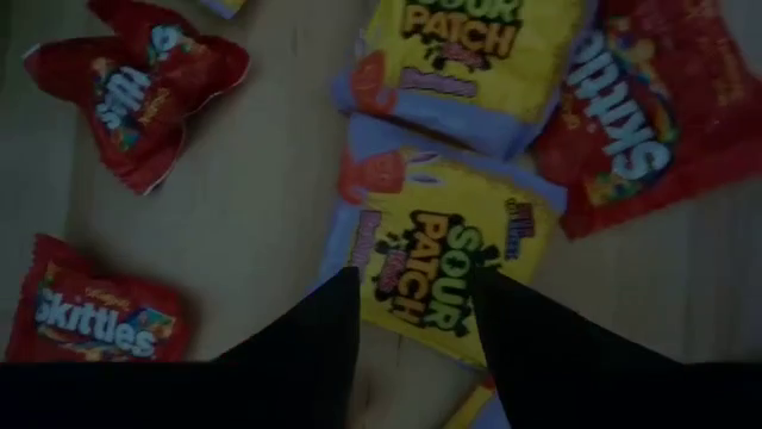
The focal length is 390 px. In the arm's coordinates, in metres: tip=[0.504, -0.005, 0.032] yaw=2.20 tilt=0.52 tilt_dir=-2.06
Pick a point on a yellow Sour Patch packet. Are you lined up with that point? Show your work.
Yellow Sour Patch packet: at (447, 257)
Spot straight below the gripper: (429, 279)
Error right in the picture ≈ 0.005 m
Error up in the picture ≈ 0.007 m
Picture right, in the arm's axes = (cos(yaw), sin(yaw)) = (cos(2.20), sin(2.20)) = (-0.589, 0.808)
Picture up, in the arm's axes = (-sin(yaw), cos(yaw)) = (-0.808, -0.589)
Move = error right × picture right + error up × picture up = 0.005 × (-0.589, 0.808) + 0.007 × (-0.808, -0.589) = (-0.009, 0.000) m
Target = tip + move = (0.504, -0.005) + (-0.009, 0.000) = (0.495, -0.005) m
Length of the move = √((-0.009)² + 0.000²) = 0.009 m
Lined up (within 0.02 m)? 0.009 < 0.02, so yes
